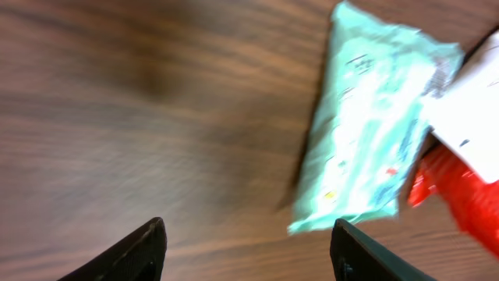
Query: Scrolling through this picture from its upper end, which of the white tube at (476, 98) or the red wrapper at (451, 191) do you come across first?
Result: the white tube
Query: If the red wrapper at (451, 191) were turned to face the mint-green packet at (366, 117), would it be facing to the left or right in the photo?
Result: left
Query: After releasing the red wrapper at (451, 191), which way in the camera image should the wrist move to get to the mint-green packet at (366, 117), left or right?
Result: left
